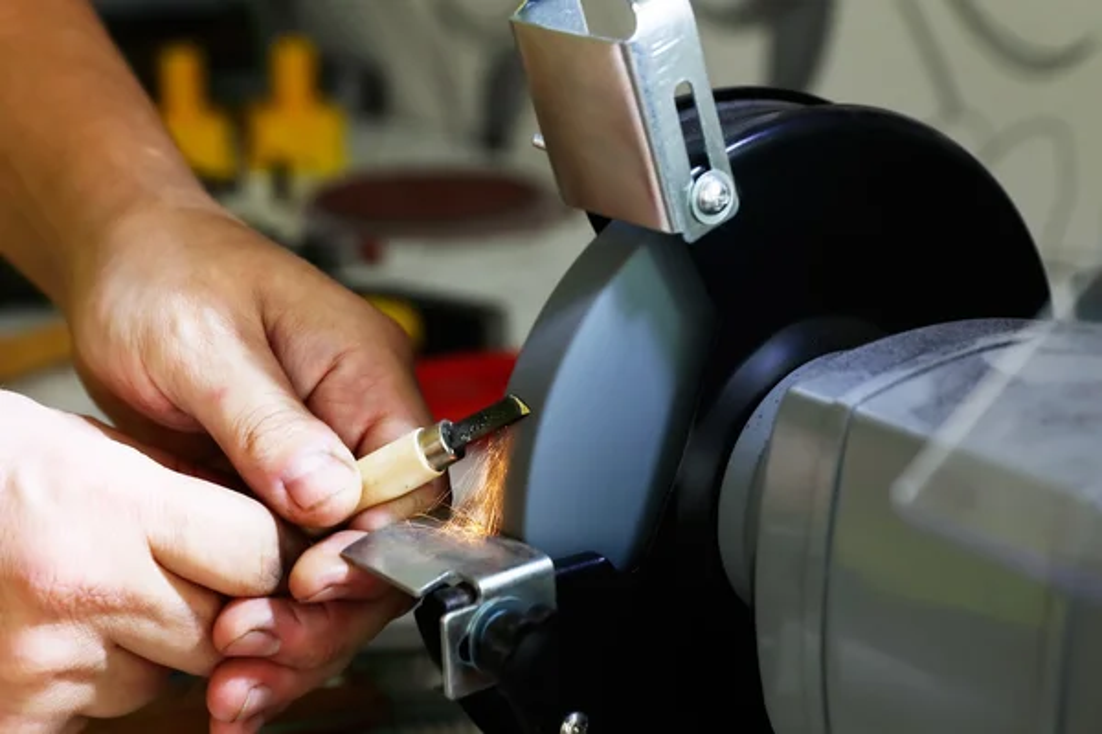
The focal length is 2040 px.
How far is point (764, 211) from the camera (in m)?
0.624
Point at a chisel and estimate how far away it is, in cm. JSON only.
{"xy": [430, 452], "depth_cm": 66.5}
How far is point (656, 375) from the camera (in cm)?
62.2
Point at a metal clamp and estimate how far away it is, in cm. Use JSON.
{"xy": [458, 566], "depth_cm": 60.4}
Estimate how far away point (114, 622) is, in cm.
67.5
